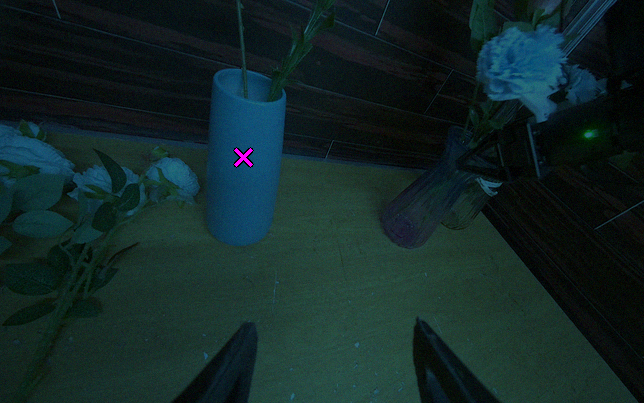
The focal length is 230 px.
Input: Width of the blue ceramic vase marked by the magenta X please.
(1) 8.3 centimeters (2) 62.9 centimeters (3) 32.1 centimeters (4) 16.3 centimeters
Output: 1
